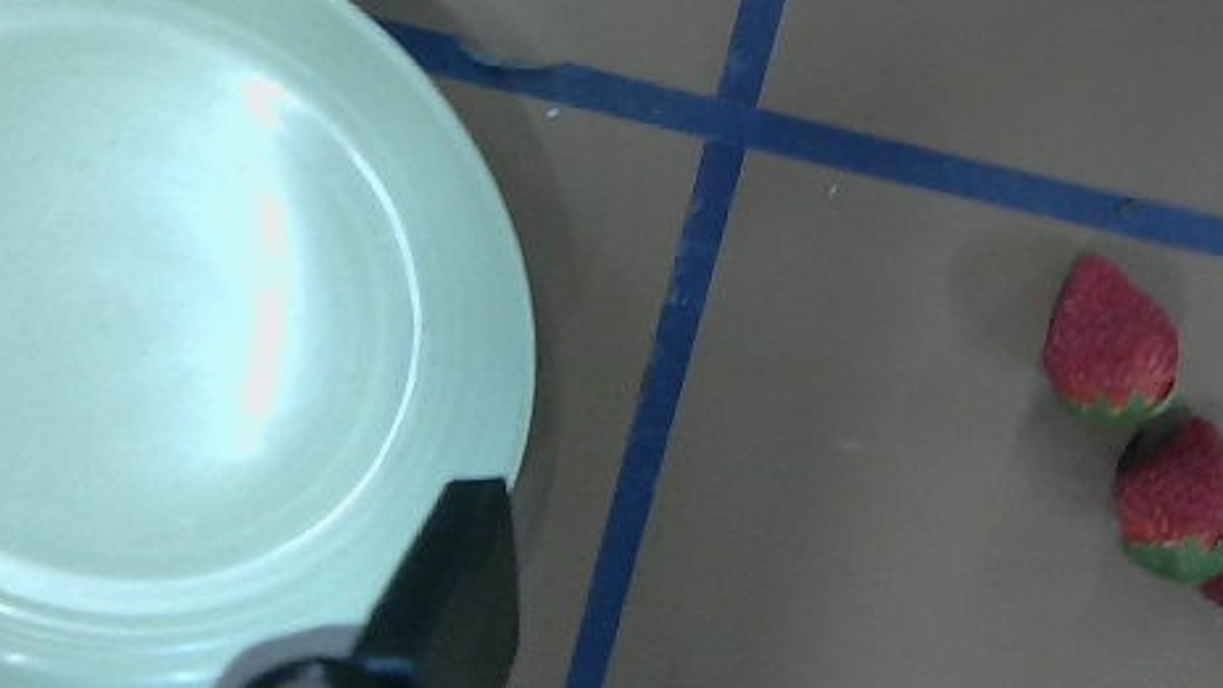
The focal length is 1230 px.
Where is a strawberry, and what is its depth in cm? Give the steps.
Pixel: (1113, 344)
Edges: (1086, 417), (1138, 287)
Apparent size = sqrt((1138 - 1086)**2 + (417 - 287)**2) = 140 px
Actual size ~ 3.3 cm
Depth = focal length * actual size / apparent size = 1230 * 3.3 / 140 = 29.0 cm
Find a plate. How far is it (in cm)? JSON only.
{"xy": [227, 291], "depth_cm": 28.2}
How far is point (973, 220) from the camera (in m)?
0.30
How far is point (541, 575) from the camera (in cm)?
31.5
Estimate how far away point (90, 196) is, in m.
0.27
